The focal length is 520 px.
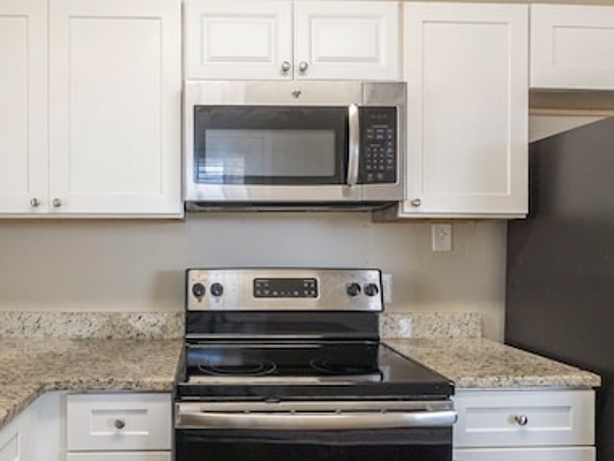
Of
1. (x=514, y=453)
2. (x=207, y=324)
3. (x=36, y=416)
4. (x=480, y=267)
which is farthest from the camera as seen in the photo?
(x=480, y=267)

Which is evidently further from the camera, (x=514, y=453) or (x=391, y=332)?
(x=391, y=332)

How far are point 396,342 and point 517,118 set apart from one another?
915 mm

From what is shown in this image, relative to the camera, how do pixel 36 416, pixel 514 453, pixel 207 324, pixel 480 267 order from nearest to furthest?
1. pixel 36 416
2. pixel 514 453
3. pixel 207 324
4. pixel 480 267

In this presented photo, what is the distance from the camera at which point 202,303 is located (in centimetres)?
191

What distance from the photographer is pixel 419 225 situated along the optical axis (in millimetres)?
2256

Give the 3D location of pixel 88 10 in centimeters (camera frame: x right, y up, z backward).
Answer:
(-74, 74, -171)

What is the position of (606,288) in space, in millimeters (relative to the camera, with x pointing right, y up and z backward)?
(866, -176, -1688)

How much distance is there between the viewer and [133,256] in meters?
2.04

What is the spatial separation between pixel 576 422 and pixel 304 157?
3.81 ft

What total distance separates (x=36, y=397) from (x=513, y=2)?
2309mm

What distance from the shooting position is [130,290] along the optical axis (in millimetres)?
2032

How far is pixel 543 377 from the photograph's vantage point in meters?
1.66

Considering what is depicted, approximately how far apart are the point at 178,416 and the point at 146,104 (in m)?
1.03

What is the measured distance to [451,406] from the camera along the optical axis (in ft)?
4.97

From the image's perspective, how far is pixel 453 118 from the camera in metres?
1.94

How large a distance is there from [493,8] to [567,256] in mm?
885

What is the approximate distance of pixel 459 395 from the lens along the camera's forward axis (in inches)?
63.6

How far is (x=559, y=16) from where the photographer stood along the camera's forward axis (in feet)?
6.63

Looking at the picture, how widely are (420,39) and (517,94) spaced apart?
391mm

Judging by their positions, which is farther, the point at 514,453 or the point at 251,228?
the point at 251,228

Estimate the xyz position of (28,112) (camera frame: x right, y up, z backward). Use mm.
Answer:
(-947, 403, -1674)

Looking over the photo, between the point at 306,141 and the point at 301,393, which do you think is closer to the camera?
the point at 301,393
